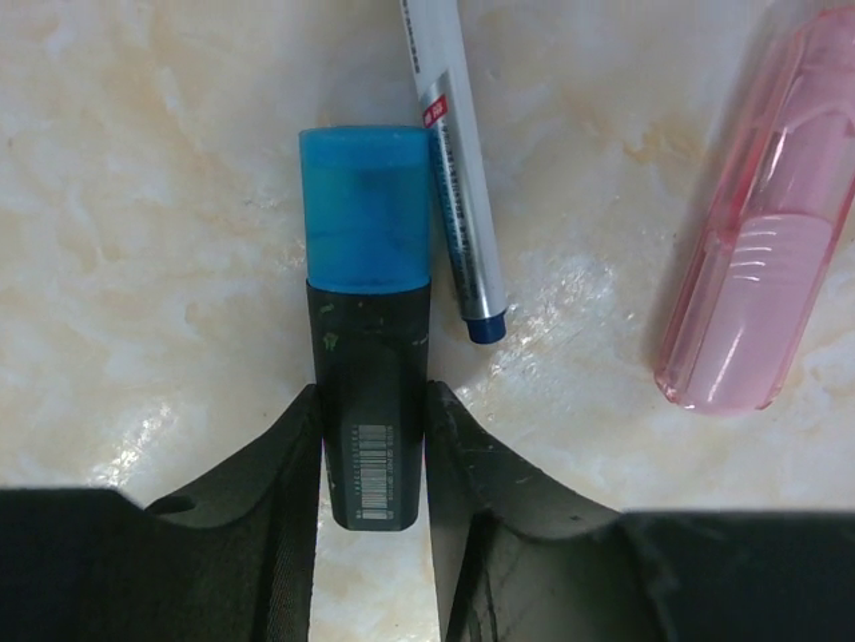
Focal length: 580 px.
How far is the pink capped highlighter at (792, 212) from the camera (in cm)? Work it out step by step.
Physical span: about 2.6 cm
Endpoints: (719, 186), (841, 230)
Apparent span = sqrt((841 - 719)^2 + (230 - 186)^2) = 130 px
Distance from the camera = focal length * physical span / apparent span = 580 * 2.6 / 130 = 11.6 cm
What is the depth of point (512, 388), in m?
0.15
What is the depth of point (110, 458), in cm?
16.6
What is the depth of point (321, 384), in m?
0.14
